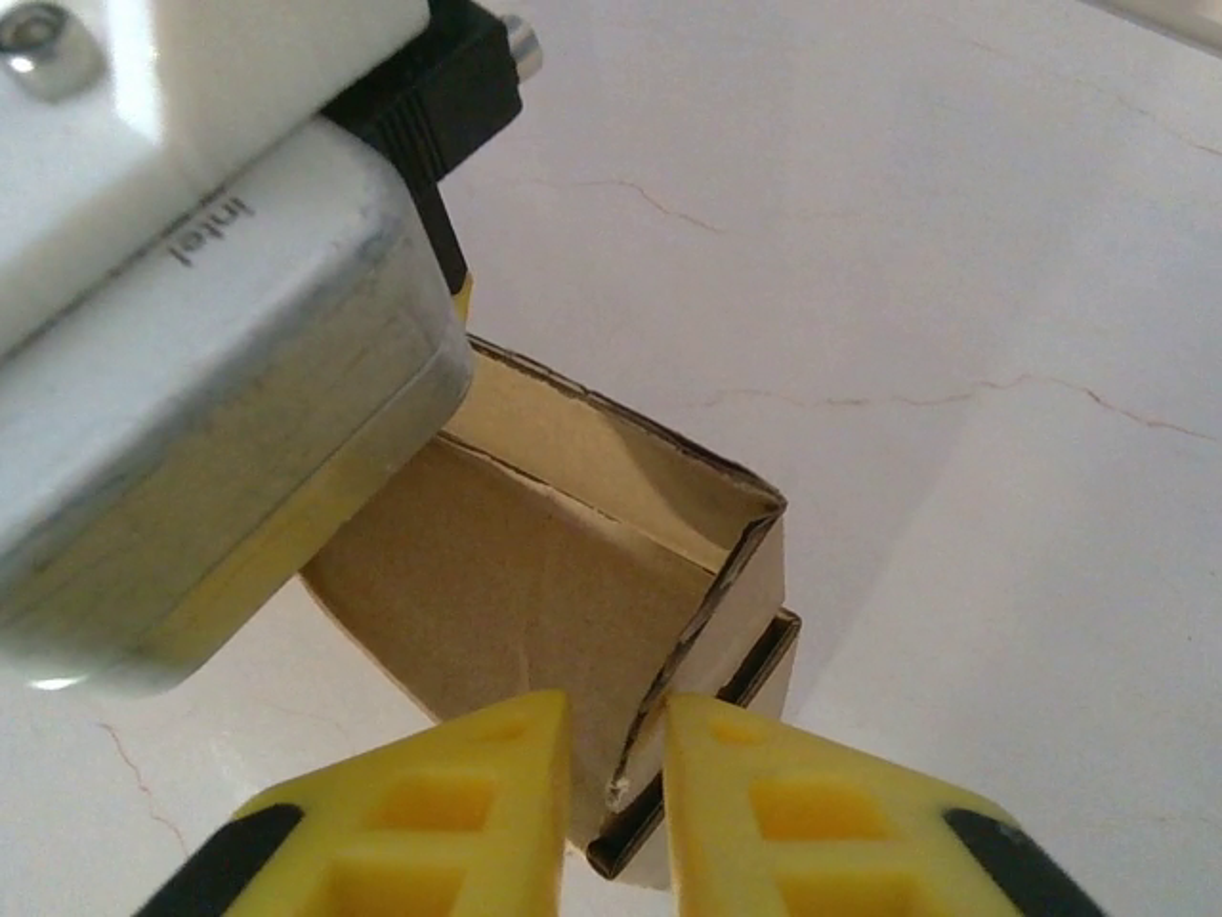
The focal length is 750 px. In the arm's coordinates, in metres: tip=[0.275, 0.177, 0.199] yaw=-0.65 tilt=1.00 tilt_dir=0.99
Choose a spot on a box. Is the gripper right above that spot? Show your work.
Box: at (566, 545)
Where the gripper would land: (634, 758)
Error right in the picture ~ -0.012 m
Error up in the picture ~ 0.037 m
Picture right, in the arm's axes = (cos(yaw), sin(yaw)) = (cos(-0.65), sin(-0.65)) = (0.796, -0.605)
Picture up, in the arm's axes = (-sin(yaw), cos(yaw)) = (0.605, 0.796)
Move = error right * picture right + error up * picture up = -0.012 * (0.796, -0.605) + 0.037 * (0.605, 0.796) = (0.013, 0.037) m
Target = tip + move = (0.275, 0.177) + (0.013, 0.037) = (0.288, 0.214) m
Length of the move = sqrt(0.013**2 + 0.037**2) = 0.039 m
Lined up (within 0.02 m)? 0.039 >= 0.02, so no
